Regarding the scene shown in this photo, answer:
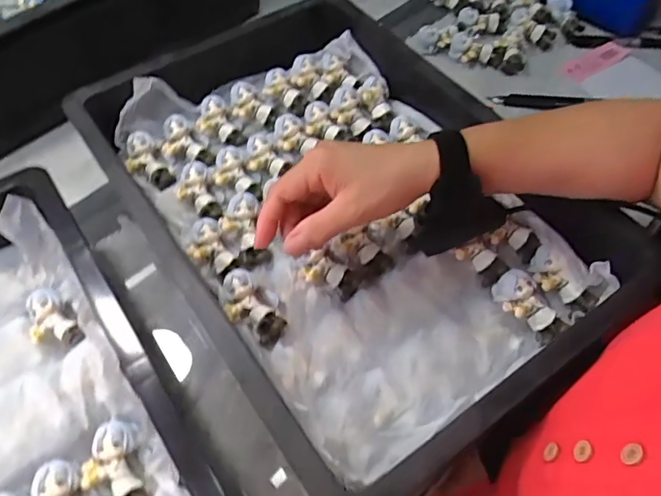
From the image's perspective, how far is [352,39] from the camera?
522 millimetres

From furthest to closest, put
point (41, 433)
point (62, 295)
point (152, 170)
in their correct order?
point (152, 170) → point (62, 295) → point (41, 433)

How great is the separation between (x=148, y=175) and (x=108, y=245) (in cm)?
7.7

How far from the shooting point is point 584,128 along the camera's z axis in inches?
14.49

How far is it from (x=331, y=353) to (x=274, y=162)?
0.620 ft

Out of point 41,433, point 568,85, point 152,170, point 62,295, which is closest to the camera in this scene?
point 41,433

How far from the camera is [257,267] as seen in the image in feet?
1.495

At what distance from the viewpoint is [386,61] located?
51.0 cm

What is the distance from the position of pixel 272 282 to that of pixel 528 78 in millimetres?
361

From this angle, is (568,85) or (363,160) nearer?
(363,160)

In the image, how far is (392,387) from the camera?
15.12 inches

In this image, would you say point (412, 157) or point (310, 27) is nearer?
point (412, 157)

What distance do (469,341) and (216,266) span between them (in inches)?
8.52

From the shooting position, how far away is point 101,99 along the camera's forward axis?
1.598 feet

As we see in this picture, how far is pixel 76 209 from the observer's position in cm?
53.4

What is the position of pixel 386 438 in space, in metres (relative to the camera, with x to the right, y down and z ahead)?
(0.040, 0.136, 0.368)

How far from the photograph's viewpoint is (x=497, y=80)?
0.566 m

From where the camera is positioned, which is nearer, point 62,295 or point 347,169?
point 347,169

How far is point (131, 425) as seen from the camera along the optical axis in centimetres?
36.8

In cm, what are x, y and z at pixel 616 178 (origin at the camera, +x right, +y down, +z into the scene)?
(20.9, -5.1, 37.6)

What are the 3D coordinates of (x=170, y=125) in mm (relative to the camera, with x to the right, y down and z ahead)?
(-156, -120, 516)

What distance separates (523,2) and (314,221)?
0.418 meters

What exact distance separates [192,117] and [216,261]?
182 mm
